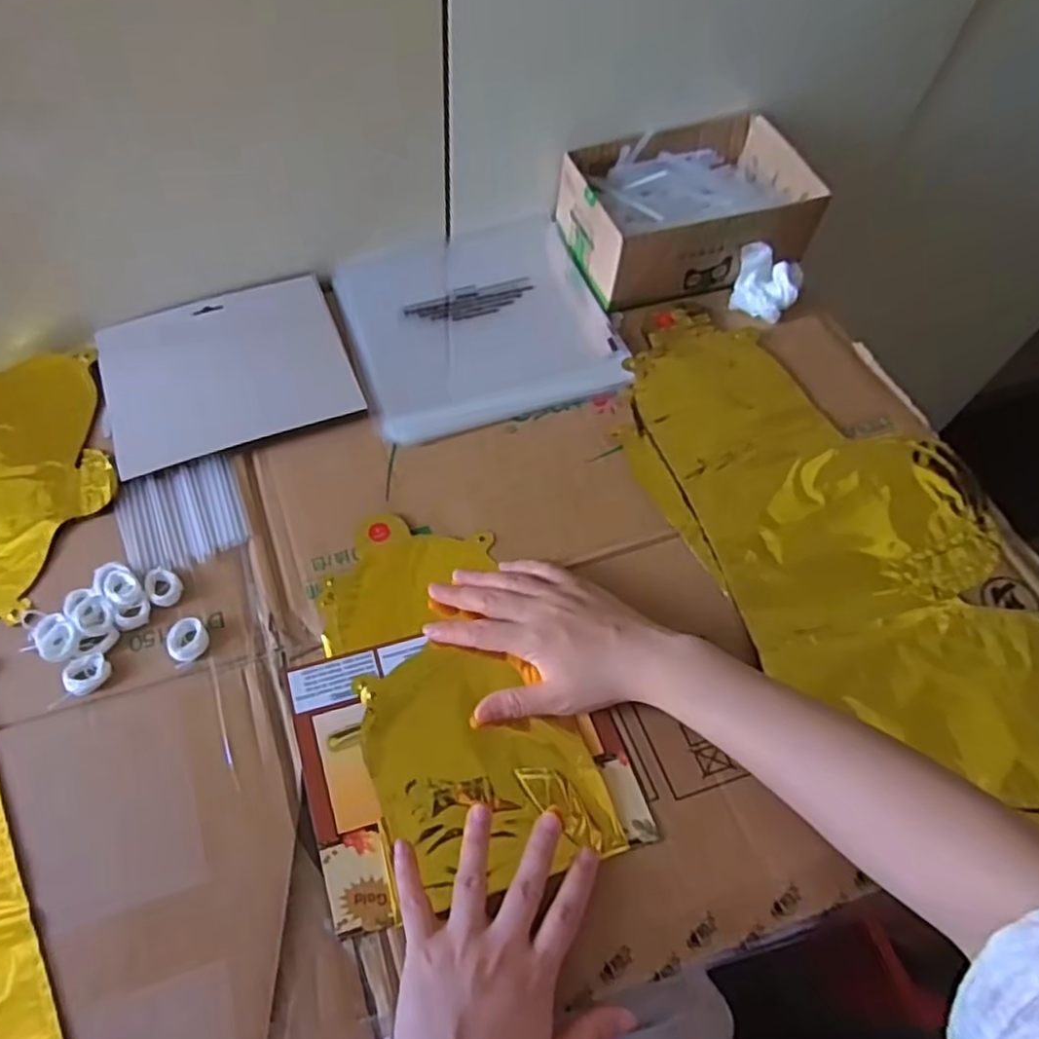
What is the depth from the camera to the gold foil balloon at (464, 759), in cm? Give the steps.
Edges: (368, 525), (510, 878)
Real size parallel to the image plane: about 24.9 cm
Apparent size = sqrt((510 - 368)^2 + (878 - 525)^2) = 380 px
Focal length: about 700 px
Depth = focal length * real size / apparent size = 700 * 24.9 / 380 = 45.9 cm
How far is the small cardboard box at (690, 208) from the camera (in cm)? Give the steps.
Edges: (563, 240), (825, 183)
Real size parallel to the image plane: about 23.0 cm
Apparent size = sqrt((825 - 563)^2 + (240 - 183)^2) = 268 px
Depth = focal length * real size / apparent size = 700 * 23.0 / 268 = 60.1 cm
